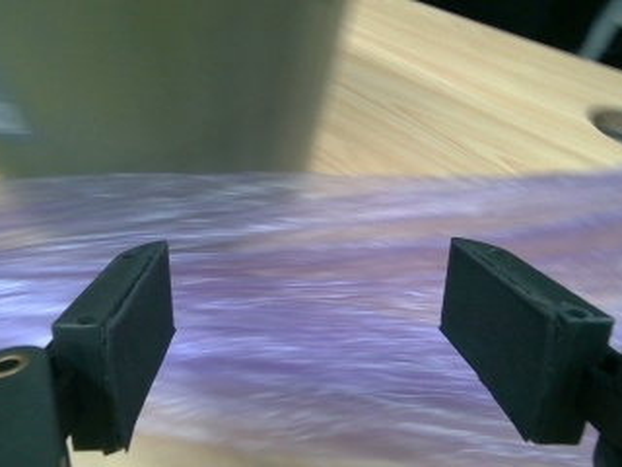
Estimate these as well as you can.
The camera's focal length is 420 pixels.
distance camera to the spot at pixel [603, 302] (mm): 200
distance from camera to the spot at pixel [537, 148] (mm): 276
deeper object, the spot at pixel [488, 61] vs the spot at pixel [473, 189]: spot at pixel [488, 61]
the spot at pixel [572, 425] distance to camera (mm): 74
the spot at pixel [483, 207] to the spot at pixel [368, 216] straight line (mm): 64
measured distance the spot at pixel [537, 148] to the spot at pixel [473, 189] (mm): 68
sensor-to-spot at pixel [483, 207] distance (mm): 233
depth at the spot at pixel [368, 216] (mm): 218
